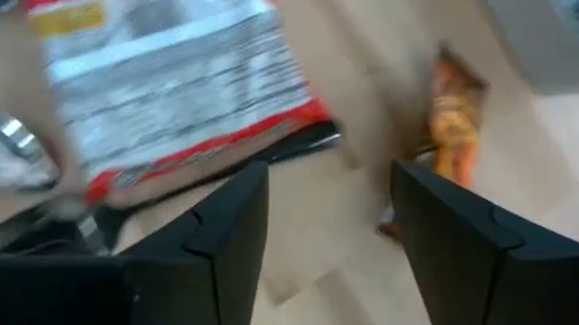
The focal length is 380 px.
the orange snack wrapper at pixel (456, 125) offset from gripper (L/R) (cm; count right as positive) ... 8.0
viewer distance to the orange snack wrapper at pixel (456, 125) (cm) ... 22.0
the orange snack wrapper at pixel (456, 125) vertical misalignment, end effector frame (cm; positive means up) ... -2.6
